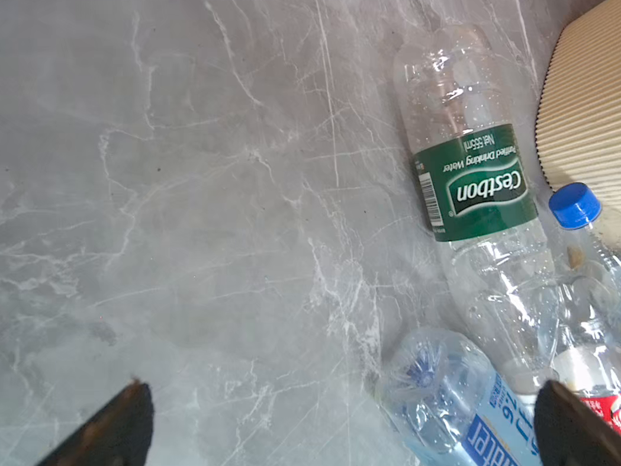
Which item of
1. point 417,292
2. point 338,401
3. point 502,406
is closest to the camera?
point 502,406

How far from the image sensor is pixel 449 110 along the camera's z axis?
0.731 ft

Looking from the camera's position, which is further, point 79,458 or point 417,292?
point 417,292

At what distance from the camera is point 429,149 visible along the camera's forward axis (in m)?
0.23

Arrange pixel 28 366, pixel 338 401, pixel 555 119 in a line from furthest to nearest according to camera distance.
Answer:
pixel 555 119
pixel 338 401
pixel 28 366

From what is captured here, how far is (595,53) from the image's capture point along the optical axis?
0.30m

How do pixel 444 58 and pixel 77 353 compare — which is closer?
pixel 77 353

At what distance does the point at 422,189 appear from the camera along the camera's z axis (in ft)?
0.83

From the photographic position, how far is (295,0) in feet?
0.80

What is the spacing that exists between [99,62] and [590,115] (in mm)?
335

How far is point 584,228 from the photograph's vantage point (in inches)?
11.46

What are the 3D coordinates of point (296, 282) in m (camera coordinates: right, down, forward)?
(-0.007, 0.025, 0.234)

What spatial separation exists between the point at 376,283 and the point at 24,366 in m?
0.17

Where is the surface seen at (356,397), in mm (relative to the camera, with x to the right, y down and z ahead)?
(28, 87, 243)

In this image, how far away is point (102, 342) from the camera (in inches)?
7.78

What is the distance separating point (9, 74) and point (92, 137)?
0.04 metres

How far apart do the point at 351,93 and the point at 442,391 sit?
0.17 meters

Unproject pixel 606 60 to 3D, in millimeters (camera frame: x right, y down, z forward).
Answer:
(239, -130, 287)

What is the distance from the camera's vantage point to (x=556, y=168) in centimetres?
31.3

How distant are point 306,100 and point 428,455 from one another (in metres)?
0.20

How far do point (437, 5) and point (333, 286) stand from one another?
0.22 m

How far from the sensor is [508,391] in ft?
0.72
